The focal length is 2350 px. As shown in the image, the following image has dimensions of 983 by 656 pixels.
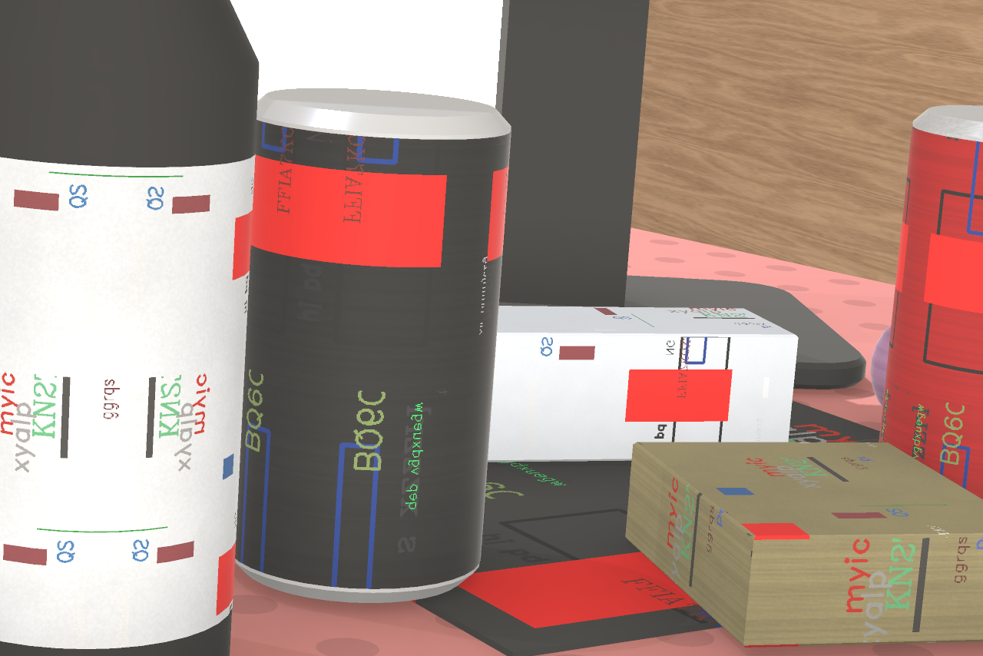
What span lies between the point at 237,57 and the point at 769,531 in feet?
0.583

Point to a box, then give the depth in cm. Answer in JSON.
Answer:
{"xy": [812, 541], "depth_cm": 57.0}

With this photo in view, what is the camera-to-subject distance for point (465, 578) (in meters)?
0.600

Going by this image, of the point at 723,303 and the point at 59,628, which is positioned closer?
the point at 59,628

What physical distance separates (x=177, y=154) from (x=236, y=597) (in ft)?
0.479

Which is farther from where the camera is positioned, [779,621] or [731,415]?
[731,415]

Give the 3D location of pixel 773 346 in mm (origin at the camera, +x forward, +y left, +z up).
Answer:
(750, -90, -6)

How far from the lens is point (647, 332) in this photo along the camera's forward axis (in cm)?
73.9

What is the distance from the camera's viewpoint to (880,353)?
803 mm

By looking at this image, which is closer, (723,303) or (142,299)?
(142,299)

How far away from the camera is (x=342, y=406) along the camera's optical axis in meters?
0.571

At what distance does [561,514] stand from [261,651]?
0.488 ft

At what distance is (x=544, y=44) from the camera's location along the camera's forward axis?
3.021ft

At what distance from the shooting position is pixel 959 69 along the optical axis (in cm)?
465.1

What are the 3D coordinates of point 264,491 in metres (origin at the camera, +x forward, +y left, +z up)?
(0.584, 0.056, -0.041)

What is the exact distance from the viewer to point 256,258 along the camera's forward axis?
57.9 cm

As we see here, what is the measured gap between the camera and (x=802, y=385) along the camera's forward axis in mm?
866

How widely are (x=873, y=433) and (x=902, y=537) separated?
230mm
